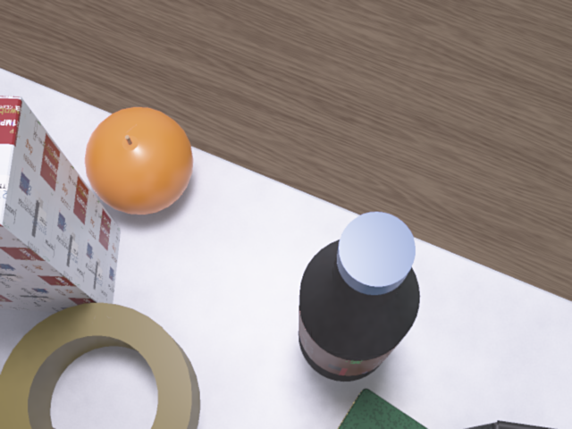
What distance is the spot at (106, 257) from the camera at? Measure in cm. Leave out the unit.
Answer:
53.4
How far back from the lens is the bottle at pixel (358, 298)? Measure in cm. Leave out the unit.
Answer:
35.4
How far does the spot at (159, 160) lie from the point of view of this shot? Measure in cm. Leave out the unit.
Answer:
52.3
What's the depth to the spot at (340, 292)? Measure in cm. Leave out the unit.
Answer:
36.6
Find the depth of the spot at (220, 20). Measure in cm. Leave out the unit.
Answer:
164.1
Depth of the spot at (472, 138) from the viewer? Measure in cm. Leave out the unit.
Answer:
156.7
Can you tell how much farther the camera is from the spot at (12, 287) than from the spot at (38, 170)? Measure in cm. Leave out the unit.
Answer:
8.7
